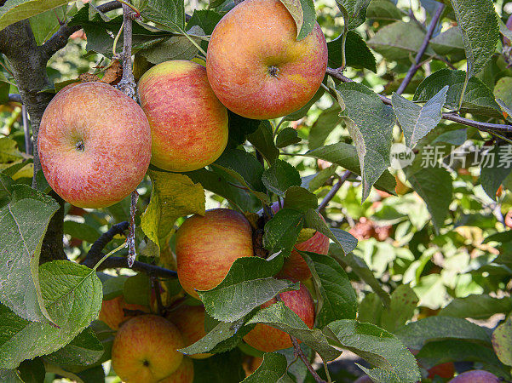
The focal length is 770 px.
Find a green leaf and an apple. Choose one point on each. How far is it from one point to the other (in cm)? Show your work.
Green leaf: at (14, 254), depth ≈ 45.9 cm
Apple: at (264, 60), depth ≈ 48.7 cm
Offset across the image ≈ 19.3 cm
Depth offset = 48.7 - 45.9 = 2.8 cm
Straight-line distance = √(offset across the image² + depth offset²) = √(19.3² + 2.8²) = 19.5 cm
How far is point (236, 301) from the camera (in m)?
0.50
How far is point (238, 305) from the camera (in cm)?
49.4
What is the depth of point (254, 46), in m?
0.48
